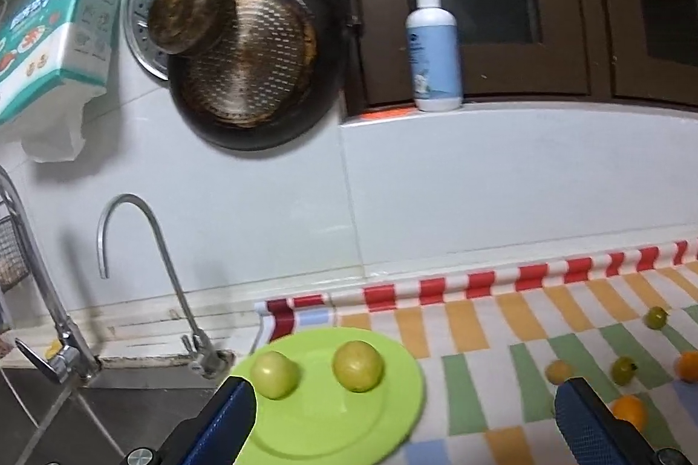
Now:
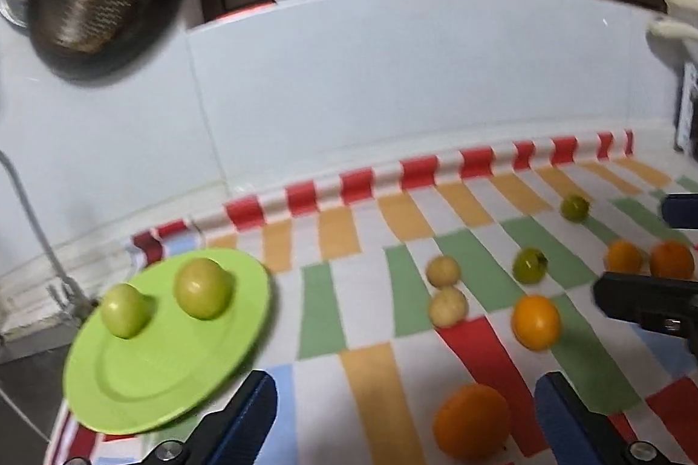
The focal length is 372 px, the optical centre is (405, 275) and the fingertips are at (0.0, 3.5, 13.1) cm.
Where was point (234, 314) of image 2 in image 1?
[387, 391]
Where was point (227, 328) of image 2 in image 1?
[383, 403]
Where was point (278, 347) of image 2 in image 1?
[431, 424]
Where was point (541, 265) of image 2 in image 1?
[632, 371]
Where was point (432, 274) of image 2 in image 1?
[550, 374]
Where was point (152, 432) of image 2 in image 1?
out of view
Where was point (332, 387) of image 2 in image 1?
[478, 457]
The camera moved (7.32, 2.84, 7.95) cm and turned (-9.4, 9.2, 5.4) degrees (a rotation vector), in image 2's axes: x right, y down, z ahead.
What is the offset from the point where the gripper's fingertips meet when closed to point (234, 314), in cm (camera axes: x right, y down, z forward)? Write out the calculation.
In image 1: (387, 391)
Lens distortion: too large to triangulate
Depth by eye: about 28.0 cm
Right of the camera: about -13.9 cm
Down from the camera: about 3.1 cm
Offset = (right, down, depth) - fingertips = (-13.9, 3.1, 28.0) - (0.0, 3.5, 13.1) = (-13.9, -0.4, 14.9) cm
Is that point where the fingertips would close? no
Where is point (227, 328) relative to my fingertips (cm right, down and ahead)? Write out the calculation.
In image 1: (383, 403)
Lens distortion: too large to triangulate
Depth by eye: about 27.0 cm
Right of the camera: about -14.2 cm
Down from the camera: about 4.2 cm
Offset = (right, down, depth) - fingertips = (-14.2, 4.2, 27.0) - (0.0, 3.5, 13.1) = (-14.2, 0.7, 13.9) cm
Is that point where the fingertips would close? no
